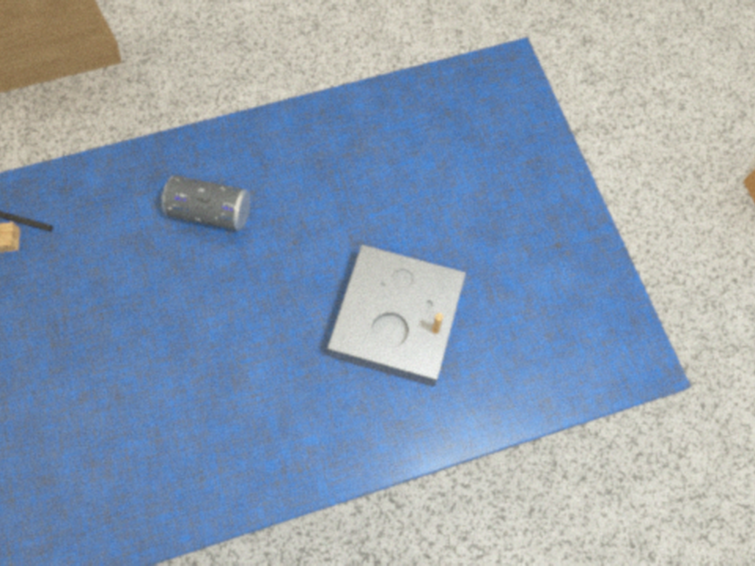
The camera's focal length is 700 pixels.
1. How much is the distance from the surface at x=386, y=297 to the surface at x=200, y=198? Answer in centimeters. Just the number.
32.5
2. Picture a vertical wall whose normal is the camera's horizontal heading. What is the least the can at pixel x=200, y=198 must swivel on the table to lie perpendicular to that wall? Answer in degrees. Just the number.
76
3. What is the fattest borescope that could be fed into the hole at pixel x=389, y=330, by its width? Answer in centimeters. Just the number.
5.5
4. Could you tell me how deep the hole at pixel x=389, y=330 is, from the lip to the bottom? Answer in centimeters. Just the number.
1.8
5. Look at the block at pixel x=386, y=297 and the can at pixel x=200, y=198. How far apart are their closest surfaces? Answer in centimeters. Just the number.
19.6
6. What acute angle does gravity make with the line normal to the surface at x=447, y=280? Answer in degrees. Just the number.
0
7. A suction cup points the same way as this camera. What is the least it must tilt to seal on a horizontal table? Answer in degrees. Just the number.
20
